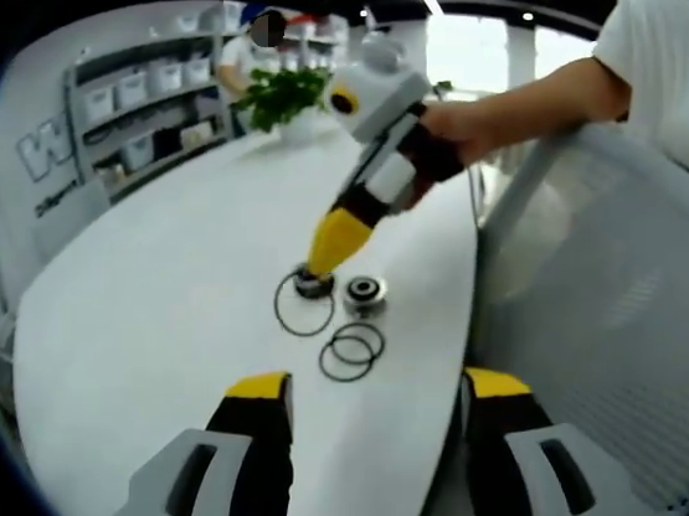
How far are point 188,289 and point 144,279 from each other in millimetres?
115

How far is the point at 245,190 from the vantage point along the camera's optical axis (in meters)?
0.543

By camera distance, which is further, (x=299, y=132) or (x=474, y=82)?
(x=474, y=82)

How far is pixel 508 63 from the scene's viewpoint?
3.098 meters

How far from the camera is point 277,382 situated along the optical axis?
0.324 ft

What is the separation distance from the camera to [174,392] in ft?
0.592

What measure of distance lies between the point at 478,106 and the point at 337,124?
1.096 meters

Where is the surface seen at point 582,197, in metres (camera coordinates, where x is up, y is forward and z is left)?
(0.052, 0.155, -0.206)

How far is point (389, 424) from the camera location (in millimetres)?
154

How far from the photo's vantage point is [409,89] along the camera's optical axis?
0.536 ft

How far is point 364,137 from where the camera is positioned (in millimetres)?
213

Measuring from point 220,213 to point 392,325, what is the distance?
39.4 cm

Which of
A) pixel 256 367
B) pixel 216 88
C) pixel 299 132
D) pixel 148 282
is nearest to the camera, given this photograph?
pixel 256 367

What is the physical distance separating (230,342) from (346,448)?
0.143 metres

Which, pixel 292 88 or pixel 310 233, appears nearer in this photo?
pixel 310 233

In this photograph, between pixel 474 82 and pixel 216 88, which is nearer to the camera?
pixel 216 88

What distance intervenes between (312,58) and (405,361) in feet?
14.137

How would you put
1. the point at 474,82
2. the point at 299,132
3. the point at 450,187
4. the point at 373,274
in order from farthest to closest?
the point at 474,82, the point at 299,132, the point at 450,187, the point at 373,274

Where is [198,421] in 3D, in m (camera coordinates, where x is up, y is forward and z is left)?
(-0.132, 0.161, 0.123)

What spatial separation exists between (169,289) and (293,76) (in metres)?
0.750

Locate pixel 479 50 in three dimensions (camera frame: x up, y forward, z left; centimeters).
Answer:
(380.9, 321.1, -235.1)

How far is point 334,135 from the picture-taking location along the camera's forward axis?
90.8 cm

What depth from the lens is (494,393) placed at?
0.246 ft
